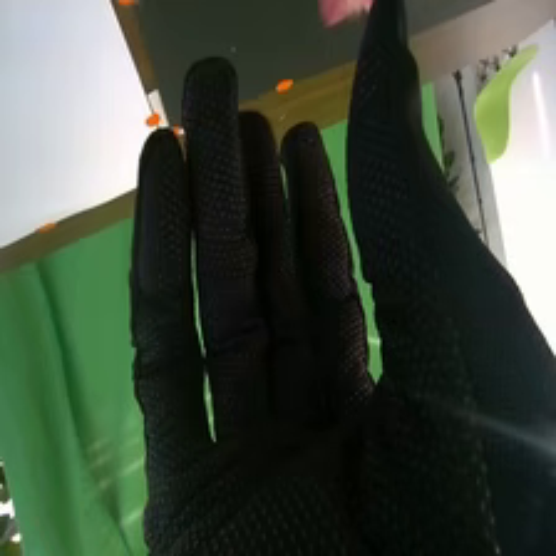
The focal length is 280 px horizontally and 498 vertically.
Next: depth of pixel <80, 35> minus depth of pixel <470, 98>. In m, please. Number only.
-2.31
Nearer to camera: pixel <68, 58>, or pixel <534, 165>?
pixel <68, 58>
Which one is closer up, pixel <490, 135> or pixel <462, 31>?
pixel <462, 31>
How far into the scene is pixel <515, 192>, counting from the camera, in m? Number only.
2.44
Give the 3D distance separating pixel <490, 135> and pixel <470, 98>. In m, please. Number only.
0.25
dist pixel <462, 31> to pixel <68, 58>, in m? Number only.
0.43
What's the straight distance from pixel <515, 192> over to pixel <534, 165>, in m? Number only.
0.17
